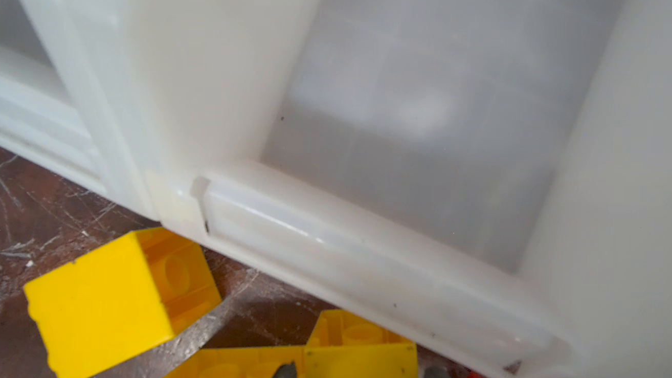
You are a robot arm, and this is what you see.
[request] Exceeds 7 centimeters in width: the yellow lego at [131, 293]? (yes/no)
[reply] No
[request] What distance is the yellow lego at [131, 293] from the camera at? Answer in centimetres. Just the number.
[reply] 10.2
